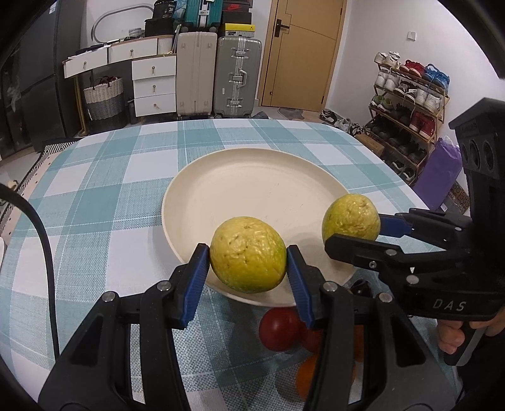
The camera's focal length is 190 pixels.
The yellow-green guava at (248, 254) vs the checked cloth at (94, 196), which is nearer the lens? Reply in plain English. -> The yellow-green guava is the nearer one.
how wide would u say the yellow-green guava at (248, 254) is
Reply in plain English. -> I'd put it at 0.047 m.
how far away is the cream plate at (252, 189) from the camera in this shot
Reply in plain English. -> It's about 0.252 m away.
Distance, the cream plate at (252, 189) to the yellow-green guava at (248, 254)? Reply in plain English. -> Just about 0.151 m.
